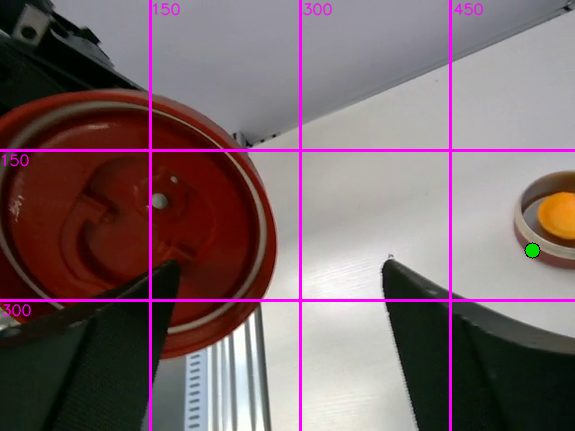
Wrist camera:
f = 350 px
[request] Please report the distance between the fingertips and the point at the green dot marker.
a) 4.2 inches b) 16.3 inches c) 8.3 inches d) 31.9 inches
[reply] b
